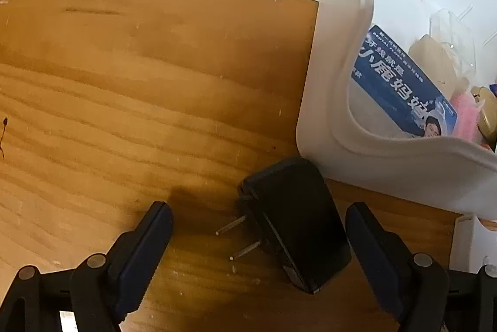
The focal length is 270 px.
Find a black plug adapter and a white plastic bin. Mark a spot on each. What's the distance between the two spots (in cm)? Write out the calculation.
Black plug adapter: pixel (297, 223), depth ~ 10.6 cm
White plastic bin: pixel (343, 53), depth ~ 7.6 cm
Offset in the image plane ~ 6.2 cm
Depth offset = 10.6 - 7.6 = 3.0 cm
Distance = sqrt(offset in the image plane**2 + depth offset**2) = sqrt(6.2**2 + 3.0**2) = 6.9 cm
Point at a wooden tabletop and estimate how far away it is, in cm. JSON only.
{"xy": [90, 114], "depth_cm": 12.6}
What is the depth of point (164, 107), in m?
0.14
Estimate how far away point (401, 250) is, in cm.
7.6
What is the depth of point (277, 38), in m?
0.17
